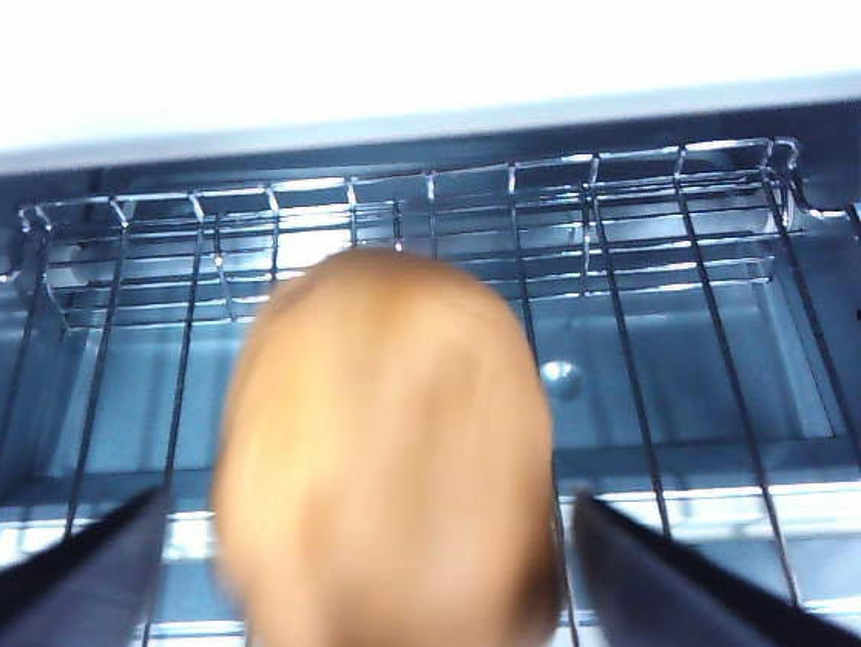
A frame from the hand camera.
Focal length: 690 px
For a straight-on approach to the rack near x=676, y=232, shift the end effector 107 mm to the right and 27 mm up.
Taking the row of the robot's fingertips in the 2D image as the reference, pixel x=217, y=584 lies below it.
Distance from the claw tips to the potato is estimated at 56 mm.
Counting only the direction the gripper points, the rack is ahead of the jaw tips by 136 mm.
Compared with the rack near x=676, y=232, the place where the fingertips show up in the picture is lower.
